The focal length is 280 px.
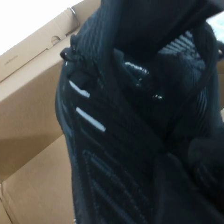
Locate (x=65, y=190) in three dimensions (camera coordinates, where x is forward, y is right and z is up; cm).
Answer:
(40.1, -6.6, -11.3)

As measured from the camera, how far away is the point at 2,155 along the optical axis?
0.407m

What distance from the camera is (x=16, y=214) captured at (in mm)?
394

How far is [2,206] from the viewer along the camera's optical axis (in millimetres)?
401

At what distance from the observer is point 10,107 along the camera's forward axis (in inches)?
14.81

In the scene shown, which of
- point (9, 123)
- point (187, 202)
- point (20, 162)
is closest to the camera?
point (187, 202)

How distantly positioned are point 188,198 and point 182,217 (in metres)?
0.011

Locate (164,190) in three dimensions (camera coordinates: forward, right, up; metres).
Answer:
(0.082, 0.015, -0.022)

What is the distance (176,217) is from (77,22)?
0.579 meters

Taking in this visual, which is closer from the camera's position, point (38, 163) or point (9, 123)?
point (9, 123)

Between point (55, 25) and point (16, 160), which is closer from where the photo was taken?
point (16, 160)

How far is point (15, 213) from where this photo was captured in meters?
0.395

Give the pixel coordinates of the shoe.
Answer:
(108, 140)

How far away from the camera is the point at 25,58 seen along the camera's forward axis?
1.857 ft

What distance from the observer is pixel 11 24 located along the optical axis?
20.94 inches

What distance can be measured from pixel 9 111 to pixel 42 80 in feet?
0.200

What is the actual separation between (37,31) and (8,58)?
79 millimetres

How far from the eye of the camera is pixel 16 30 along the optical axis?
21.47 inches
